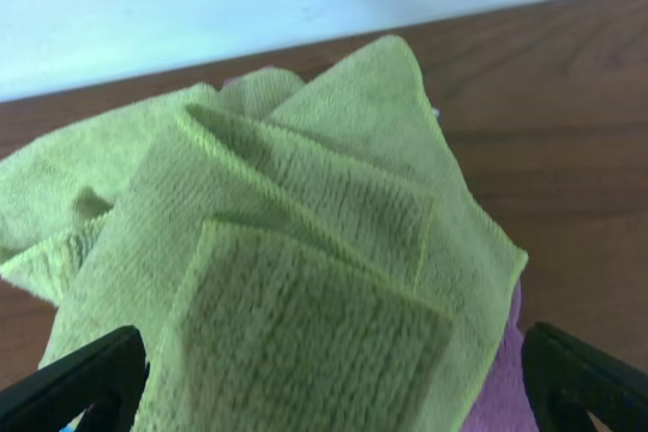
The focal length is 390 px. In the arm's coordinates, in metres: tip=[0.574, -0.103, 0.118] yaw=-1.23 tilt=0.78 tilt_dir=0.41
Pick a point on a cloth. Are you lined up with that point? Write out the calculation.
Cloth: pixel (249, 217)
Spot straight below the gripper: (341, 356)
Gap right in the picture ≈ -0.030 m
Gap up in the picture ≈ 0.047 m
Picture right, in the arm's axes = (cos(yaw), sin(yaw)) = (cos(-1.23), sin(-1.23)) = (0.334, -0.942)
Picture up, in the arm's axes = (-sin(yaw), cos(yaw)) = (0.942, 0.334)
Move = gap right * picture right + gap up * picture up = -0.030 * (0.334, -0.942) + 0.047 * (0.942, 0.334) = (0.034, 0.044) m
Target = tip + move = (0.574, -0.103) + (0.034, 0.044) = (0.608, -0.059) m
Distance to move = sqrt(0.034^2 + 0.044^2) = 0.056 m
Lined up (within 0.02 m)? 0.056 >= 0.02, so no
